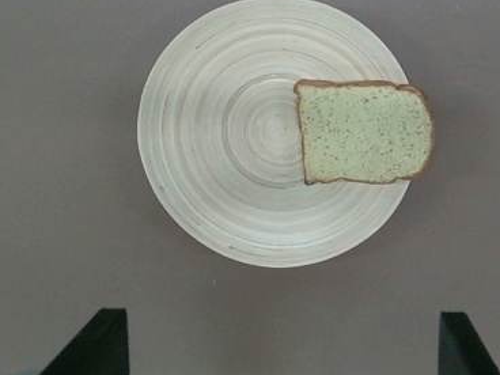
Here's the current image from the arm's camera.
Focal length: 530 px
Q1. I need to line up with the plate at <220, 131>. How far sideways in metres? Count right as positive. (Use unknown if it's out of view.)
A1. -0.100

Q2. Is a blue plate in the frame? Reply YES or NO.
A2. NO

